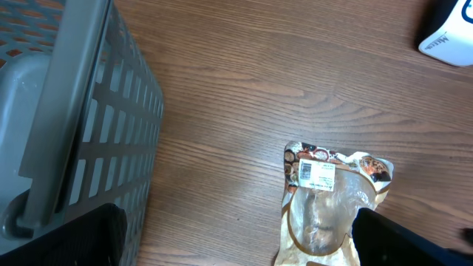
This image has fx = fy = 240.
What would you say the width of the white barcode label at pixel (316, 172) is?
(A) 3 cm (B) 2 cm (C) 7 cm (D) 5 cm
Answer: D
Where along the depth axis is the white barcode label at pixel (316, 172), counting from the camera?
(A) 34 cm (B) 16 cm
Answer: A
